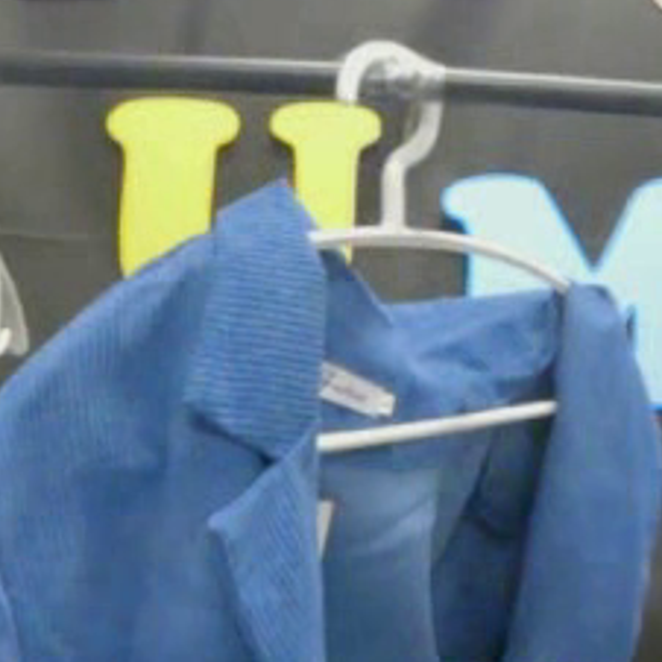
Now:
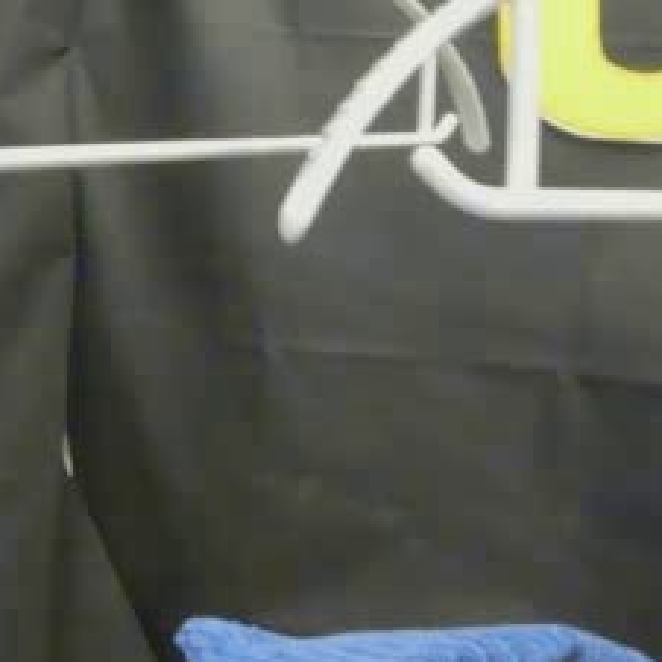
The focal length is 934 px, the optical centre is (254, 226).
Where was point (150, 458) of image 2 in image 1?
out of view
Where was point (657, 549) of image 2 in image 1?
out of view
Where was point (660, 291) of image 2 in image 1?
hidden
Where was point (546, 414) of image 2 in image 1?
hidden
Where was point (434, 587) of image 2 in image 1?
out of view
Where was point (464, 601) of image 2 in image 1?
out of view
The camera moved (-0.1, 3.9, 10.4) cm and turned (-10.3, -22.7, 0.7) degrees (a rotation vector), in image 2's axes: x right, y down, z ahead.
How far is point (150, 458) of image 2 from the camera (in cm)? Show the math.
Same point in image 1: out of view, so can't triangulate
Depth: about 104.3 cm
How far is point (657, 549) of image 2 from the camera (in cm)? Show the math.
Same point in image 1: out of view, so can't triangulate
Depth: about 81.0 cm
